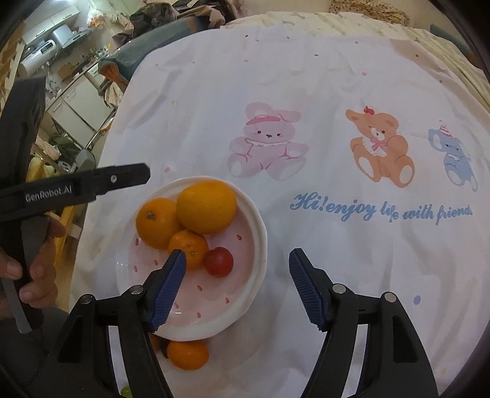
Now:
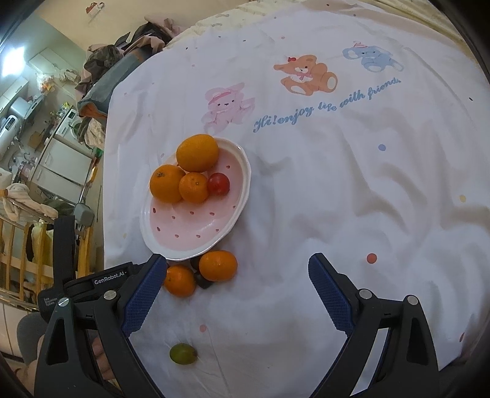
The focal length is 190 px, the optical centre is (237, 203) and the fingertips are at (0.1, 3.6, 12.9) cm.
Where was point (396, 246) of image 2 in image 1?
out of view
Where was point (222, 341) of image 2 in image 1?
out of view
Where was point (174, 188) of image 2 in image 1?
[163, 239]
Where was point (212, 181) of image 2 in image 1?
[212, 260]
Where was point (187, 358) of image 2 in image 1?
out of view
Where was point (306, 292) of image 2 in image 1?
out of view
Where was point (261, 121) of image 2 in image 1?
[306, 198]
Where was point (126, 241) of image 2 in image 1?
[99, 257]
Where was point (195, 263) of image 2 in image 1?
[164, 346]
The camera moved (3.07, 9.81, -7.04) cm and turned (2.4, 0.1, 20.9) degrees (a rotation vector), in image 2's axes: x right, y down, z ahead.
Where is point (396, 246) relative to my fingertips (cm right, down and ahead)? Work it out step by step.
Match in image 1: out of view, so can't triangulate
Estimated depth: about 13.3 cm
Right of the camera: about 15.6 cm
Down from the camera: about 4.2 cm
Offset = (right, down, depth) - fingertips = (15.6, 4.2, 13.3) - (0.1, 3.6, 12.9) = (15.5, 0.6, 0.4) cm
Would the fingertips close on that exact spot? no
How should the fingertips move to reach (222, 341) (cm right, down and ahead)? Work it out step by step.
Match in image 1: out of view, so can't triangulate
Estimated depth: about 16.9 cm
Right of the camera: about -1.7 cm
Down from the camera: about 15.3 cm
Offset = (right, down, depth) - fingertips = (-1.7, 15.3, 16.9) - (0.1, 3.6, 12.9) = (-1.8, 11.7, 4.0) cm
Would the fingertips close on that exact spot? no
